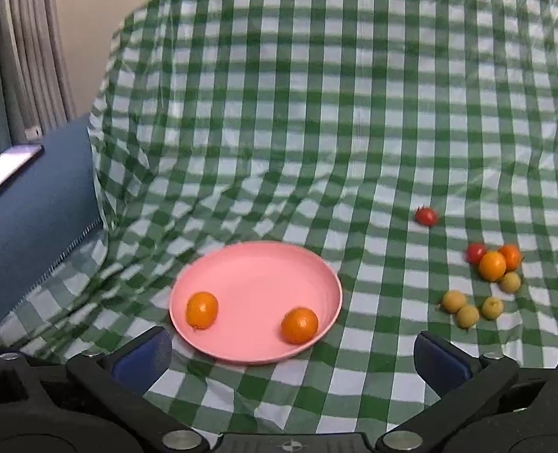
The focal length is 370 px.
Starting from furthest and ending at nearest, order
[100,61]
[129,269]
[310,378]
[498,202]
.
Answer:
[100,61] > [498,202] > [129,269] > [310,378]

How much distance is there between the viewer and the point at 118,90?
2.161 ft

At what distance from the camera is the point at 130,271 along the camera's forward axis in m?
0.49

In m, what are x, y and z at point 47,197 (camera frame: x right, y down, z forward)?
(-0.325, -0.044, 0.451)

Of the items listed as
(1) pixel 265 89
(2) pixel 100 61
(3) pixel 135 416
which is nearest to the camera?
(3) pixel 135 416

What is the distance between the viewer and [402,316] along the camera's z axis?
1.340 ft

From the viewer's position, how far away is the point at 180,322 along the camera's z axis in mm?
397

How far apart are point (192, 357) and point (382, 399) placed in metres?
0.20

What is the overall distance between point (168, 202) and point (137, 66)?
305mm

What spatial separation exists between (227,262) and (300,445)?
1.447 feet

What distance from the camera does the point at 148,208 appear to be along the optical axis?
619mm

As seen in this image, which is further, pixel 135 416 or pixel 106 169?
pixel 106 169

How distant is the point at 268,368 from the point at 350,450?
326mm

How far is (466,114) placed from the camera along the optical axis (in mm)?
610

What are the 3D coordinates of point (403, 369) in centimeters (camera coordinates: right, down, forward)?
(12.4, 14.3, 34.1)

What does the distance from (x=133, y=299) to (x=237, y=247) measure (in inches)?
6.09

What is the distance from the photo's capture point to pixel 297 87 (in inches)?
26.91

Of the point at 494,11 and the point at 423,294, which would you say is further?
the point at 494,11

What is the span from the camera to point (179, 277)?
0.45 m

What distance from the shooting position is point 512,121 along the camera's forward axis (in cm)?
57.0

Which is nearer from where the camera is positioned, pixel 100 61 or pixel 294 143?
pixel 294 143

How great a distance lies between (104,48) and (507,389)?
118.9 cm

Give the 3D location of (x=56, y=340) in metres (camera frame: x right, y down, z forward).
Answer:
(-0.264, 0.131, 0.370)
